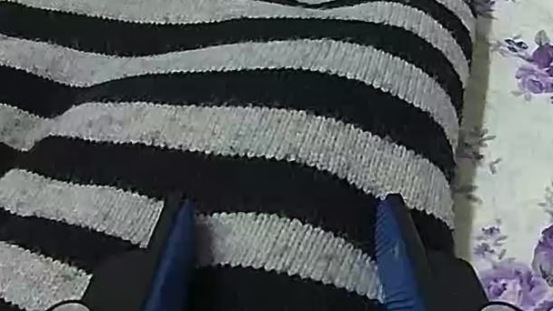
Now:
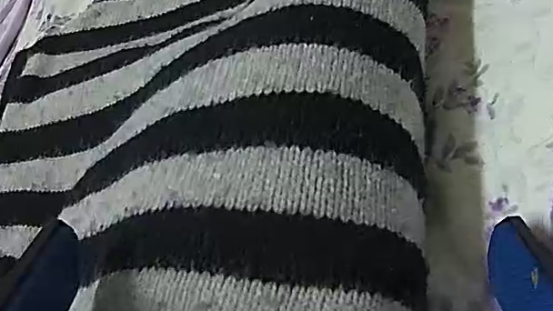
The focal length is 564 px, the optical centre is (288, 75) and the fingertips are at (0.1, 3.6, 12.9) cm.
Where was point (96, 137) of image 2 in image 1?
[131, 49]
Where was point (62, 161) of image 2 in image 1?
[77, 55]
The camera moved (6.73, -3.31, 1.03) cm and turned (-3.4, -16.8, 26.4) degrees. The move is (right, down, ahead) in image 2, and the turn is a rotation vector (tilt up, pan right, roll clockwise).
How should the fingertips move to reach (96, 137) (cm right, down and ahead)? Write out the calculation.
Match in image 1: (131, 49)
Lens distortion: small
Corrected for the turn = (131, 49) rotated by (3.4, 16.8, -26.4) degrees = (292, 51)
Shift in x = 292 − 96 = 196 px
Pixels from centre = 292 − 288 = 4 px
Depth = (focal length × move right − pixels from centre × move ahead) / shift = (564 × 6.73 − 4 × 1.03) / 196 = (3795.72 − 4.12) / 196 = 3791.6 / 196 = 19.3 cm
Right of the camera ≈ -6.9 cm
Down from the camera ≈ 2.2 cm
From the fingertips = (right, down, depth) − fingertips = (-6.9, 2.2, 19.3) − (0.1, 3.6, 12.9) = (-7.0, -1.4, 6.4) cm
Between the fingers? no
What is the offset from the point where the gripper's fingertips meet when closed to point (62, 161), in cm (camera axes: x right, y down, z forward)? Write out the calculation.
Match in image 1: (77, 55)
Lens distortion: noticeable, but triangulation still works here
Corrected for the turn = (77, 55) rotated by (3.4, 16.8, -26.4) degrees = (251, 79)
Shift in x = 251 − 62 = 189 px
Pixels from centre = 251 − 288 = -37 px
Depth = (focal length × move right − pixels from centre × move ahead) / shift = (564 × 6.73 − (-37) × 1.03) / 189 = (3795.72 − (-38.11)) / 189 = 3833.83 / 189 = 20.3 cm
Right of the camera ≈ -8.7 cm
Down from the camera ≈ 3.3 cm
From the fingertips = (right, down, depth) − fingertips = (-8.7, 3.3, 20.3) − (0.1, 3.6, 12.9) = (-8.8, -0.3, 7.4) cm
Between the fingers? no
